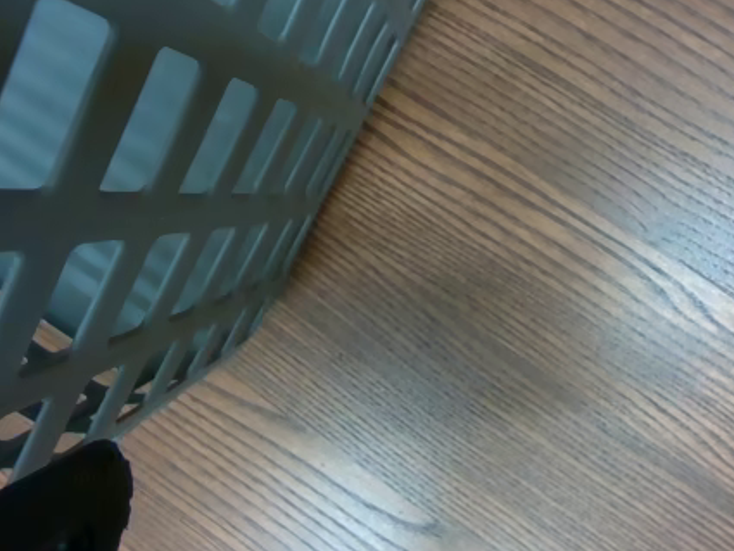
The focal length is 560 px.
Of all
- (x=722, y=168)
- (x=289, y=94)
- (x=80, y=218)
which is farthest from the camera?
(x=722, y=168)

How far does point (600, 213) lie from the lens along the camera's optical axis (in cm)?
23.2

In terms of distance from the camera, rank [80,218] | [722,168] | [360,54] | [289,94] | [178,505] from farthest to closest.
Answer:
[178,505], [722,168], [360,54], [289,94], [80,218]

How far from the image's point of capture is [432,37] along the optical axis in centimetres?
24.6

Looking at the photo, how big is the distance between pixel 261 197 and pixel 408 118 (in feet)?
0.358

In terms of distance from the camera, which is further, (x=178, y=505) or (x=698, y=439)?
(x=178, y=505)

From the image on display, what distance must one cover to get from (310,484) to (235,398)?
5.7cm

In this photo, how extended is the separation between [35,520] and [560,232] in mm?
210

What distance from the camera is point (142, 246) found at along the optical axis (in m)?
0.120

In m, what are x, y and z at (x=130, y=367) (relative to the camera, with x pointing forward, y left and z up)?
(0.149, 0.059, -0.023)

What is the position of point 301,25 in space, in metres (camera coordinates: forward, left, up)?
(0.131, 0.015, 0.057)

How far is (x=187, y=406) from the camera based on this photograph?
30.1 cm

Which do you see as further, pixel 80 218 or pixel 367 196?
pixel 367 196

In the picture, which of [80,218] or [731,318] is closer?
[80,218]

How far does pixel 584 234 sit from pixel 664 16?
0.310 feet

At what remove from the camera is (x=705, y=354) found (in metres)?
0.224

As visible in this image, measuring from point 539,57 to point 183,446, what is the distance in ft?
0.849

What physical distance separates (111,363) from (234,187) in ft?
0.165

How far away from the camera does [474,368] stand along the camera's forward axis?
0.255 metres

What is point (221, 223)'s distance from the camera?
15.1cm

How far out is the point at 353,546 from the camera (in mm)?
282

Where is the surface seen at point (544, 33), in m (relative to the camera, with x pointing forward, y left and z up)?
(0.232, -0.076, 0.103)

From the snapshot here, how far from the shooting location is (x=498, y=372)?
25.1cm
